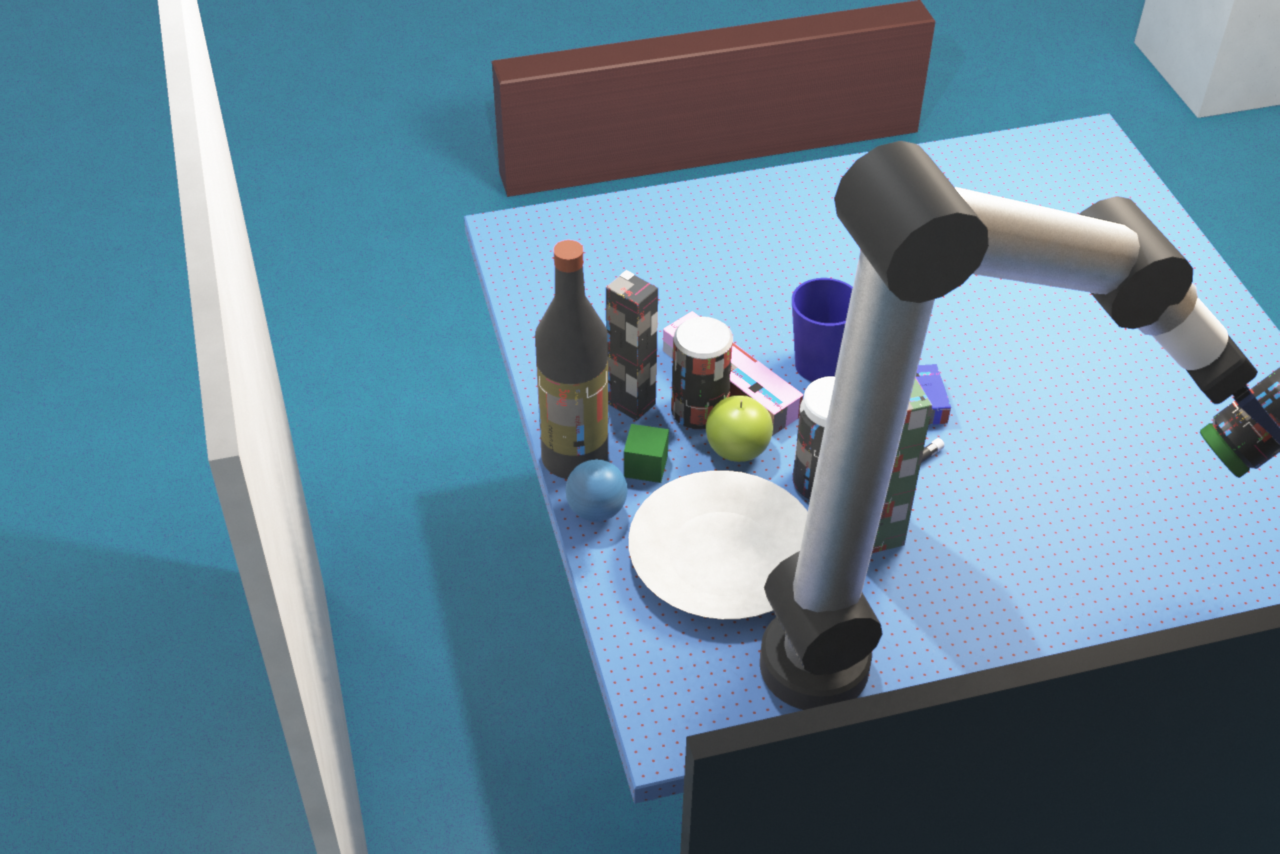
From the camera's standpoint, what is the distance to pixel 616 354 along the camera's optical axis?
5.917 feet

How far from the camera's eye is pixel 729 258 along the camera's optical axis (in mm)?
2054

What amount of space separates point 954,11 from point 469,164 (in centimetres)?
123.6

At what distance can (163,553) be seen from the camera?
262.9 cm

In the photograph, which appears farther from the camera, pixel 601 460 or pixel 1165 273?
pixel 601 460

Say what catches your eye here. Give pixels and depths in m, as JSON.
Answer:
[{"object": "jar", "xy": [1244, 432], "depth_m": 1.573}, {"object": "cup", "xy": [816, 336], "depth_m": 1.836}]

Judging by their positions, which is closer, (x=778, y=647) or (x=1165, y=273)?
(x=1165, y=273)

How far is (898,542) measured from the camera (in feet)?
5.65

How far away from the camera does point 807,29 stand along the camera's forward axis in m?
3.20

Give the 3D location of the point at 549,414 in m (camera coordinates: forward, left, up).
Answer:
(1.730, 0.097, 0.013)

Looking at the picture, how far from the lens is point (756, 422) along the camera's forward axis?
1.77m

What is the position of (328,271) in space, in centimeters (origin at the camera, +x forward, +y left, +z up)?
(311.1, 60.0, 30.0)

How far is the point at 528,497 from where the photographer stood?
2.72m

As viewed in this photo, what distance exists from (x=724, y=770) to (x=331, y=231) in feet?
7.34

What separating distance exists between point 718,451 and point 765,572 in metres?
0.16

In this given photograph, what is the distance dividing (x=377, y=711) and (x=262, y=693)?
18.0cm

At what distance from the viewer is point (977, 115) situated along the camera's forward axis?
3.48 meters

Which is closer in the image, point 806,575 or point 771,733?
point 771,733
